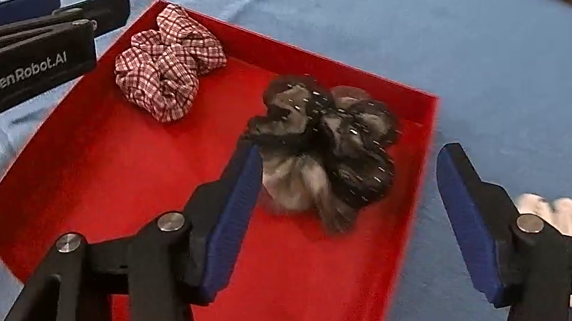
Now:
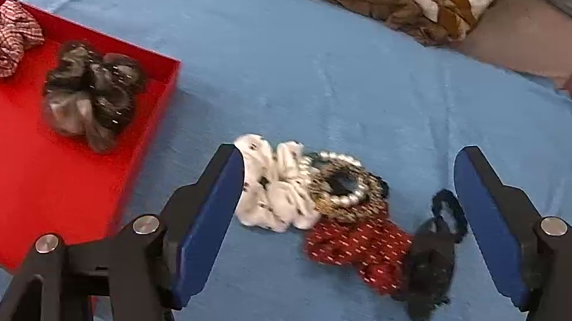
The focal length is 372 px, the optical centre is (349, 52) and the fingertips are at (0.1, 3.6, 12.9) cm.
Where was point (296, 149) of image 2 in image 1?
out of view
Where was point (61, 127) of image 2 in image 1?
[277, 203]
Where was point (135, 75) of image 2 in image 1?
[386, 127]
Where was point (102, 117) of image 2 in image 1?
[344, 191]
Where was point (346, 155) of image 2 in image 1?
out of view
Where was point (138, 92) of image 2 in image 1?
[389, 148]
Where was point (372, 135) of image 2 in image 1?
out of view
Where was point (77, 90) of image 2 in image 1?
[299, 152]
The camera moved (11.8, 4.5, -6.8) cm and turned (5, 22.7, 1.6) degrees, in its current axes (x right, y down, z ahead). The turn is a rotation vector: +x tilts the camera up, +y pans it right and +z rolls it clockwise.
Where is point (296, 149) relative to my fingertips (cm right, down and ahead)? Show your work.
In image 1: out of view, so can't triangulate
Depth by eye ≈ 31.3 cm
Right of the camera ≈ -4.5 cm
Down from the camera ≈ 8.5 cm
From the fingertips = (right, down, depth) - fingertips = (-4.5, 8.5, 31.3) - (0.1, 3.6, 12.9) = (-4.6, 4.9, 18.4) cm
If I closed now, would that point be between the fingertips? no
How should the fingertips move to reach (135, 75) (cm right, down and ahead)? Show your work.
In image 1: (386, 127)
Lens distortion: too large to triangulate
Depth by eye ≈ 27.3 cm
Right of the camera ≈ -17.8 cm
Down from the camera ≈ 1.9 cm
From the fingertips = (right, down, depth) - fingertips = (-17.8, 1.9, 27.3) - (0.1, 3.6, 12.9) = (-17.9, -1.7, 14.4) cm
If I closed now, would that point be between the fingertips? no
